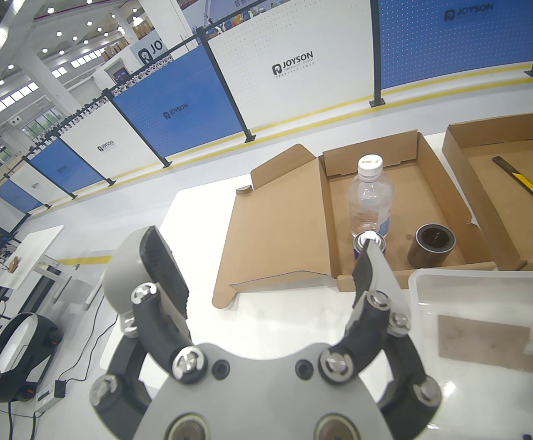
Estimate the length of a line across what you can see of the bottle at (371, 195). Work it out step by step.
Physical size ≈ 6.1 cm
Endpoints: (348, 195), (392, 195)
Size in the image = 392 - 348 = 44 px
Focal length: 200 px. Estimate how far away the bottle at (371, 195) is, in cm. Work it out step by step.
Distance from the camera = focal length * physical size / size in the image = 200 * 6.1 / 44 = 27.7 cm
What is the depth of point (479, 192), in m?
0.306
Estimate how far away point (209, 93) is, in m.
2.238
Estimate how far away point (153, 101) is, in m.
2.387
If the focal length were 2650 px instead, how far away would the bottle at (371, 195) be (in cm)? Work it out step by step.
Distance from the camera = focal length * physical size / size in the image = 2650 * 6.1 / 44 = 367.4 cm
